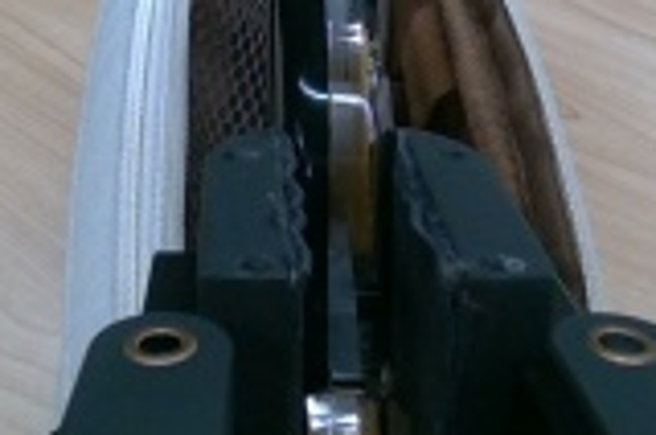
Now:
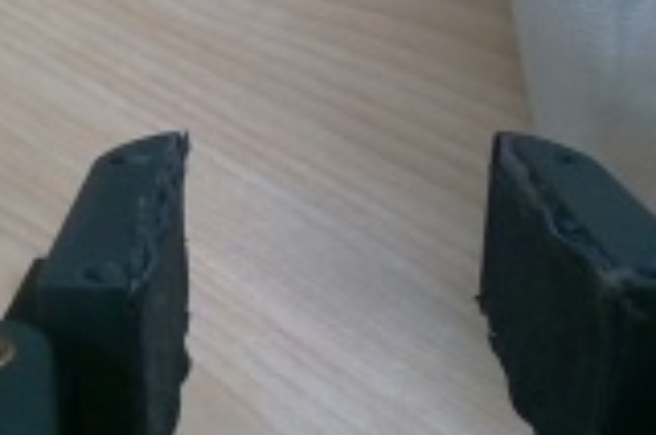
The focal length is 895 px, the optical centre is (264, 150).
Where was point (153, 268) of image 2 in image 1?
on the gripper
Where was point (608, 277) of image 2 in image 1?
on the gripper
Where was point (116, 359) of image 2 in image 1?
on the gripper
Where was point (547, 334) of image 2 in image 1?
on the gripper
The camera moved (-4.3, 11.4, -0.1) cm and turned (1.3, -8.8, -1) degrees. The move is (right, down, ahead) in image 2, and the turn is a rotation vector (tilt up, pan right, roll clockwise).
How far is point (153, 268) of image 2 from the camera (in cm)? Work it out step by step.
In image 1: it moves with the camera, so can't triangulate
Estimated depth ≈ 7.7 cm
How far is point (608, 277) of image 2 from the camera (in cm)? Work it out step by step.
In image 1: it moves with the camera, so can't triangulate
Estimated depth ≈ 7.2 cm
